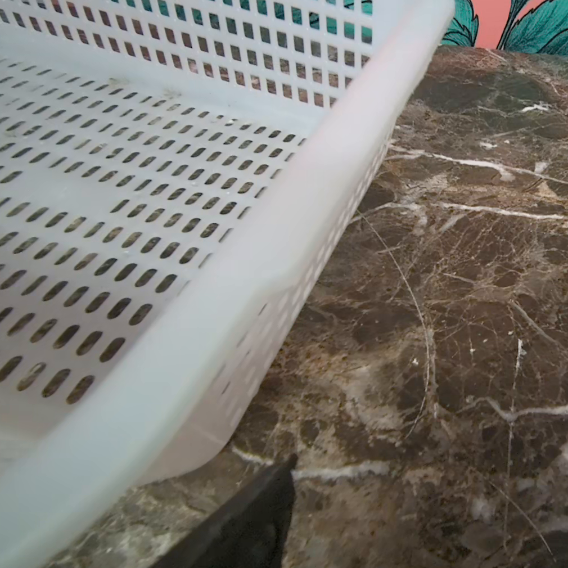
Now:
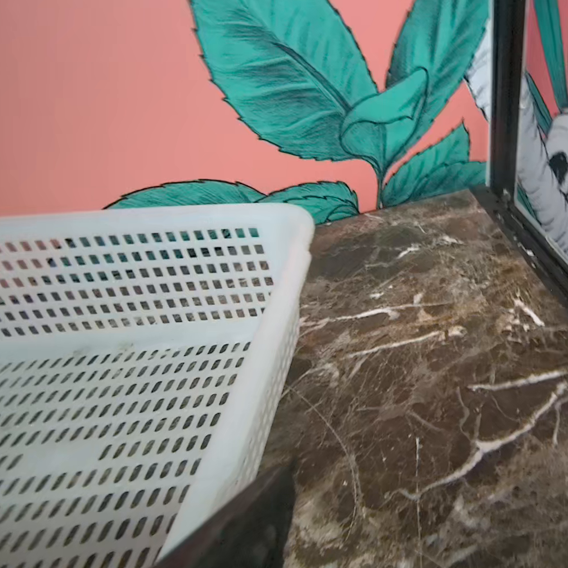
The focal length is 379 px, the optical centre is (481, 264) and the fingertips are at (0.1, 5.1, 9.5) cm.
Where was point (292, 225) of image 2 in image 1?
out of view
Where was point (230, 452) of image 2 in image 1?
[280, 259]
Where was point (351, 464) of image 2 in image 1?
[427, 339]
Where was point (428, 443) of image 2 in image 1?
[534, 352]
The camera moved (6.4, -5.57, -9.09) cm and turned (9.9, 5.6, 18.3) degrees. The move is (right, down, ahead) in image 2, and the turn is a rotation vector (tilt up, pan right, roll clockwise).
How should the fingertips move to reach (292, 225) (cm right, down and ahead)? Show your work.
Match in image 1: out of view, so can't triangulate
Depth by eye ~ 29.5 cm
Right of the camera = (x - centre x) * depth / focal length = (292 - 481) * 29.5 / 379 = -14.7 cm
Down from the camera = (y - centre y) * depth / focal length = (225 - 264) * 29.5 / 379 = -3.0 cm
From the fingertips = (right, down, depth) - fingertips = (-14.7, -3.0, 29.5) - (0.1, 5.1, 9.5) = (-14.8, -8.1, 20.0) cm
Would closing now pinch that exact spot? no
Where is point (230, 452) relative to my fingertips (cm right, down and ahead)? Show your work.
Match in image 1: (280, 259)
Lens distortion: small, but non-square pixels can throw off triangulation
Depth by eye ~ 16.7 cm
Right of the camera ~ -11.1 cm
Down from the camera ~ 7.7 cm
From the fingertips = (right, down, depth) - fingertips = (-11.1, 7.7, 16.7) - (0.1, 5.1, 9.5) = (-11.2, 2.6, 7.2) cm
Would closing now pinch that exact spot? no
